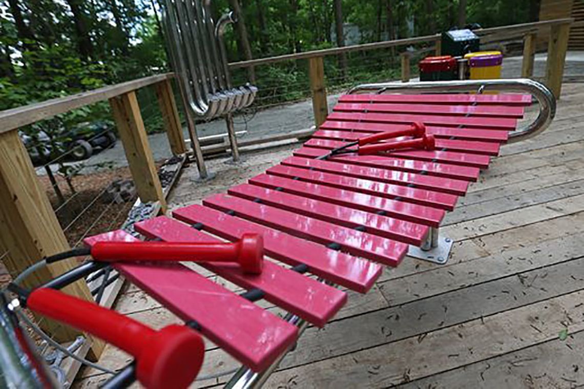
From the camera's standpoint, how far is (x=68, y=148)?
434 centimetres

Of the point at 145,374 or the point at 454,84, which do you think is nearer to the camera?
the point at 145,374

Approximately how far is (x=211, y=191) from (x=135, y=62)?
7845 mm

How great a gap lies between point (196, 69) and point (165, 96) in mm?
842

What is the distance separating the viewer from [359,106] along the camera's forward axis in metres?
2.16

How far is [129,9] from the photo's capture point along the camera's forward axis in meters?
9.23

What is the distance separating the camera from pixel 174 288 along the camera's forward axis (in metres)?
0.83

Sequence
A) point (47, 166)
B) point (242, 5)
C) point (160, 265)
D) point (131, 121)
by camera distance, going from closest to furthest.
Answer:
point (160, 265), point (131, 121), point (47, 166), point (242, 5)

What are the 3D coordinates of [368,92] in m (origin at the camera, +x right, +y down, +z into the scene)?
(0.54, -0.71, 2.44)

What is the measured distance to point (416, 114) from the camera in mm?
1923

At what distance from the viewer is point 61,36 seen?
762 centimetres

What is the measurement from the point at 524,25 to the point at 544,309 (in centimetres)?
352

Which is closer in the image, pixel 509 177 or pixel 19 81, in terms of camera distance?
pixel 509 177

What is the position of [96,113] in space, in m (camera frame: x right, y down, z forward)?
(-1.87, -0.77, 3.34)

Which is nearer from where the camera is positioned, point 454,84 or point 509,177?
point 454,84

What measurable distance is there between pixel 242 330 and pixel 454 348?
35.7 inches

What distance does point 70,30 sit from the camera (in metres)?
8.06

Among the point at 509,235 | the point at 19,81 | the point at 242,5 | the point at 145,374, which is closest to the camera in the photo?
the point at 145,374

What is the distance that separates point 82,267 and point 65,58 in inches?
129

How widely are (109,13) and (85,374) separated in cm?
1005

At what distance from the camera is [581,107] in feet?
12.4

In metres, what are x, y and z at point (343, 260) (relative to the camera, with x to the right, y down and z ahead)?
(0.14, 0.17, 0.92)

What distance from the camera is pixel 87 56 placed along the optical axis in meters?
7.98
